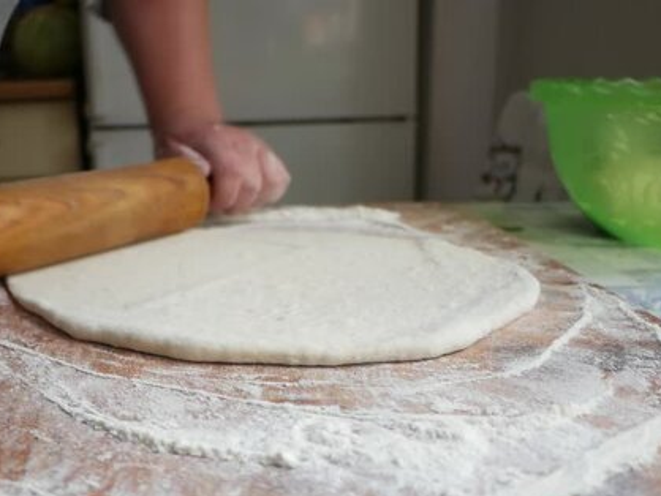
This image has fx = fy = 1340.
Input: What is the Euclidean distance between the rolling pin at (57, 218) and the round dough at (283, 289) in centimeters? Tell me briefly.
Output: That's roughly 18.5 cm.
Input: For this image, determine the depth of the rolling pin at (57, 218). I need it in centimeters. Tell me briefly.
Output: 99.0 cm from the camera.
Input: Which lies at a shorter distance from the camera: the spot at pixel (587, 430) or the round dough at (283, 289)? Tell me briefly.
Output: Looks like the spot at pixel (587, 430).
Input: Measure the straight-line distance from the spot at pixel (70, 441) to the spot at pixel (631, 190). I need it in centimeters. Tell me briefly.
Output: Roughly 52.7 cm.
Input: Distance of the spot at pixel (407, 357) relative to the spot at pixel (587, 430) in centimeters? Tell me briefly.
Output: Close to 12.6 cm.
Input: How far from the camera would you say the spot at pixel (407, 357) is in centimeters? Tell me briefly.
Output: It's 81.4 cm away.
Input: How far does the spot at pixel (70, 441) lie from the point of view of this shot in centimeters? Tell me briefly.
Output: Depth: 73.4 cm.
